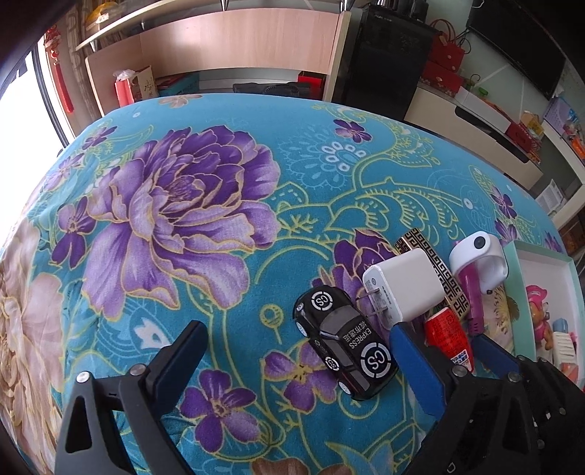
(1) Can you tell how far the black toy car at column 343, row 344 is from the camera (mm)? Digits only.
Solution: 107
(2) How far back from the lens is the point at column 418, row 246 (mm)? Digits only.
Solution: 151
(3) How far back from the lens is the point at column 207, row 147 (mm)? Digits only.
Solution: 194
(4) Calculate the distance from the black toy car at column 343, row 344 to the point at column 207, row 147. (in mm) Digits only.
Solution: 212
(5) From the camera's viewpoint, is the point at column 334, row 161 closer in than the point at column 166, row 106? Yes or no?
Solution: Yes.
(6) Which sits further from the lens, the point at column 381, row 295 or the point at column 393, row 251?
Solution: point at column 393, row 251
